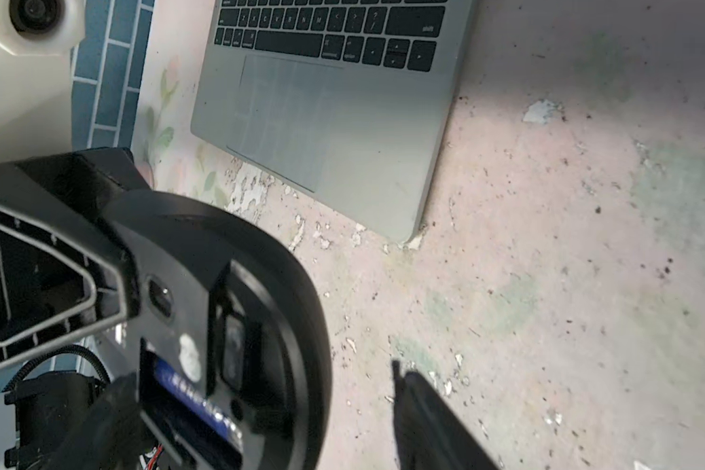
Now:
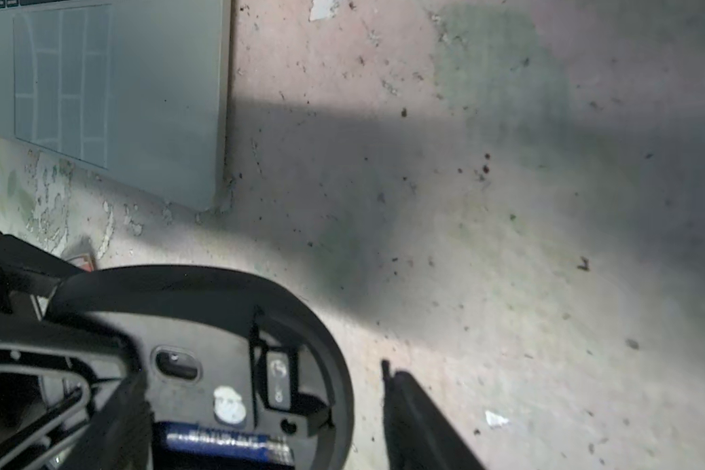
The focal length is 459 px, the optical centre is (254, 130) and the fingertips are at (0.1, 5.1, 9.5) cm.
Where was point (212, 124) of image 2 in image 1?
[419, 179]
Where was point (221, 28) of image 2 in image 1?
[442, 109]
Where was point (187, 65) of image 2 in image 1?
[404, 129]
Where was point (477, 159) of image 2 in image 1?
[660, 261]
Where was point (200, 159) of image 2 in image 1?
[402, 202]
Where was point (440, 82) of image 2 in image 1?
[636, 194]
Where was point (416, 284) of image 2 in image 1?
[586, 345]
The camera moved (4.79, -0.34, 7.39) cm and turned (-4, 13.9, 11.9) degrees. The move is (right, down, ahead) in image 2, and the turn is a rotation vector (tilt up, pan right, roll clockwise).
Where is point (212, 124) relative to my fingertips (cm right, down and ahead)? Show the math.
Same point in image 1: (419, 179)
Lens distortion: small
Without the rotation = (419, 179) rotated by (4, -13.9, -11.9) degrees = (304, 123)
Shift in x = 304 − 212 = 92 px
Pixels from centre = 304 − 254 = 50 px
Depth = (focal length × move right − pixels from centre × move ahead) ÷ shift = (459 × 4.79 − 50 × 7.39) ÷ 92 = (2198.61 − 369.5) ÷ 92 = 1829.11 ÷ 92 = 19.9 cm
Right of the camera = (x − centre x) × depth ÷ focal length = (212 − 254) × 19.9 ÷ 459 = -1.8 cm
Down from the camera = (y − centre y) × depth ÷ focal length = (124 − 130) × 19.9 ÷ 459 = -0.3 cm
From the fingertips = (right, down, depth) − fingertips = (-1.8, -0.3, 19.9) − (0.1, 5.1, 9.5) = (-1.9, -5.4, 10.4) cm
Between the fingers? no
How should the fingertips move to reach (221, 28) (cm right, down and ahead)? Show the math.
Same point in image 1: (442, 109)
Lens distortion: small
Without the rotation = (442, 109) rotated by (4, -13.9, -11.9) degrees = (312, 54)
Shift in x = 312 − 221 = 91 px
Pixels from centre = 312 − 254 = 58 px
Depth = (focal length × move right − pixels from centre × move ahead) ÷ shift = (459 × 4.79 − 58 × 7.39) ÷ 91 = (2198.61 − 428.62) ÷ 91 = 1769.99 ÷ 91 = 19.5 cm
Right of the camera ≈ -1.4 cm
Down from the camera ≈ -4.0 cm
From the fingertips = (right, down, depth) − fingertips = (-1.4, -4.0, 19.5) − (0.1, 5.1, 9.5) = (-1.5, -9.1, 10.0) cm
Between the fingers? no
